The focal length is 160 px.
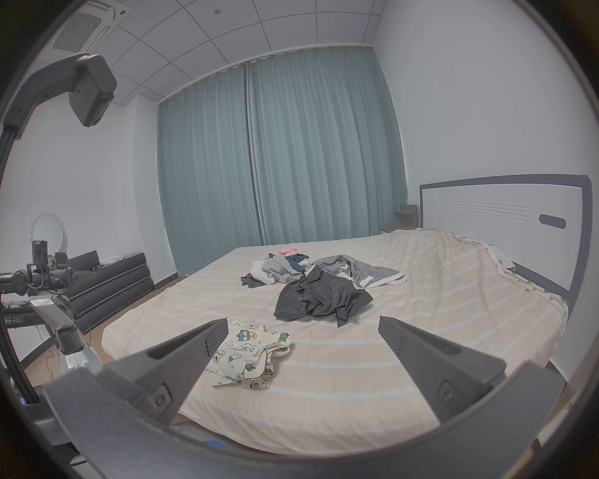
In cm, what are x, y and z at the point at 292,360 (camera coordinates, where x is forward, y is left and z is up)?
(34.7, 1.6, -30.0)

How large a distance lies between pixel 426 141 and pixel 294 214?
151.1 centimetres

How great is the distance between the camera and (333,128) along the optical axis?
155.3 centimetres

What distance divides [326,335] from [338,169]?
1645 mm

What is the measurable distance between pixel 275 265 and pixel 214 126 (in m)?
2.023

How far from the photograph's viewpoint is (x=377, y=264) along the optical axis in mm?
813

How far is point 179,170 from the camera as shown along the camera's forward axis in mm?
1812

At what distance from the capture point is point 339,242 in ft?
4.636

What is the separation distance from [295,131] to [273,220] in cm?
104.8

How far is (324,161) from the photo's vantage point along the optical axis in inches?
64.79

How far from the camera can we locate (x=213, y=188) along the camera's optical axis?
184.4 cm

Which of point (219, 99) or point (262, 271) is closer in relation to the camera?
point (262, 271)

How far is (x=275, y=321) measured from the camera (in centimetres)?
50.6

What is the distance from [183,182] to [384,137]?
260.6cm

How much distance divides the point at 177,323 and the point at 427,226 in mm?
1853

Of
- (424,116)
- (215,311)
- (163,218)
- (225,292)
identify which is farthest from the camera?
(163,218)

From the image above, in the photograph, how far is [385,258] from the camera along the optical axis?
0.887 metres

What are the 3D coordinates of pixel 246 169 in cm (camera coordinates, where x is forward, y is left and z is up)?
(175.1, 61.8, 81.4)

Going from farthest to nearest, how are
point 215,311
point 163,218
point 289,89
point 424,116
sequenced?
point 163,218
point 289,89
point 424,116
point 215,311

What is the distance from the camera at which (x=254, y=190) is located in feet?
5.913

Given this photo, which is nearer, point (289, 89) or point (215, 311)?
point (215, 311)

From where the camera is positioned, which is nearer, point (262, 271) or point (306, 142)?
point (262, 271)

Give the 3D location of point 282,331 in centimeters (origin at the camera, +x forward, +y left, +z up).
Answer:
(45.7, 5.2, -28.2)
